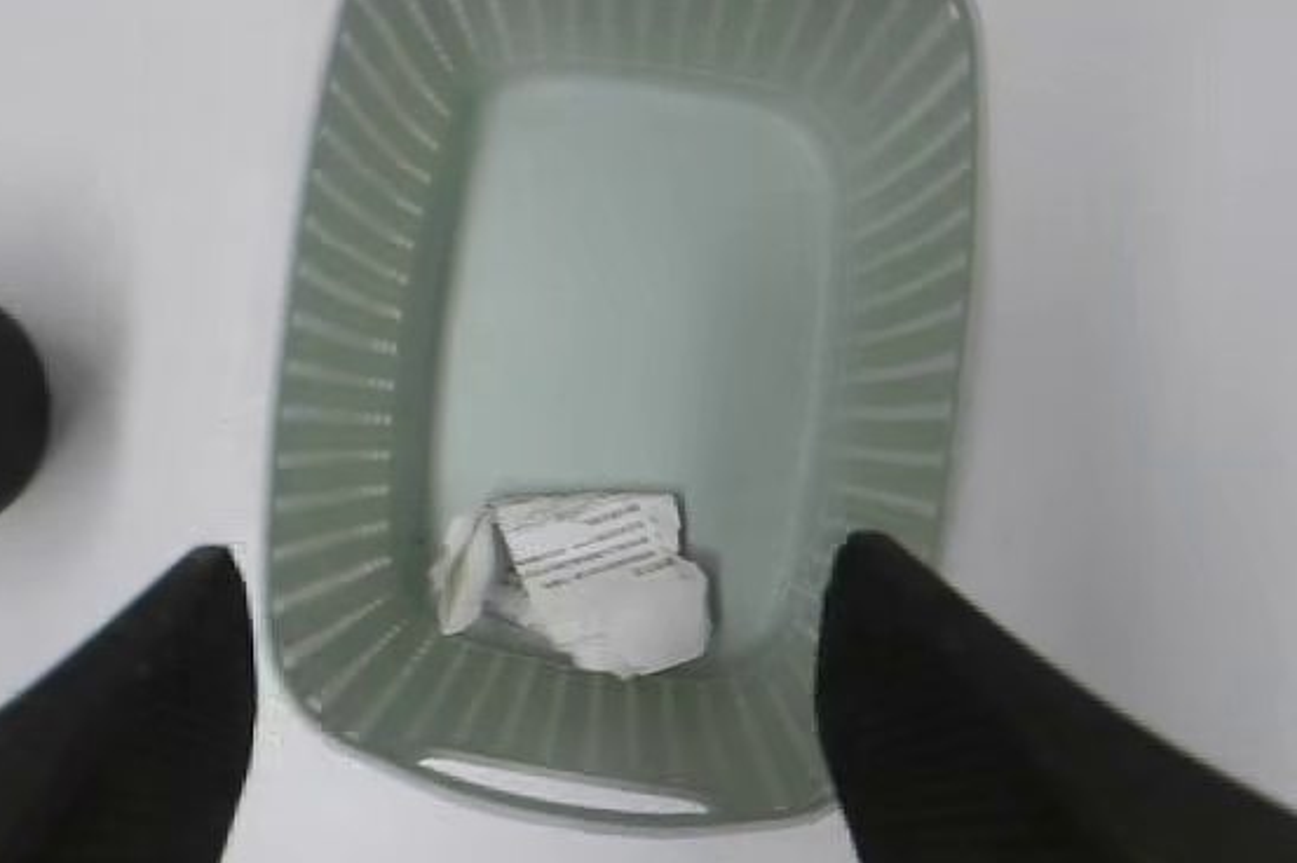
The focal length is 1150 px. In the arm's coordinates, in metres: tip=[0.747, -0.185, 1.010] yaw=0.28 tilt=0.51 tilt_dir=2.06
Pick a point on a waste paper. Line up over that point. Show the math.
Waste paper: at (580, 580)
Spot straight below the gripper: (611, 530)
Gap right in the picture ≈ -0.009 m
Gap up in the picture ≈ -0.014 m
Picture right, in the arm's axes = (cos(yaw), sin(yaw)) = (cos(0.28), sin(0.28)) = (0.961, 0.276)
Picture up, in the arm's axes = (-sin(yaw), cos(yaw)) = (-0.276, 0.961)
Move = gap right × picture right + gap up × picture up = -0.009 × (0.961, 0.276) + (-0.014) × (-0.276, 0.961) = (-0.005, -0.016) m
Goal = tip + move = (0.747, -0.185) + (-0.005, -0.016) = (0.742, -0.201) m
Length of the move = √((-0.005)² + (-0.016)²) = 0.017 m
Lined up before the move (within 0.02 m)? 0.017 < 0.02, so yes
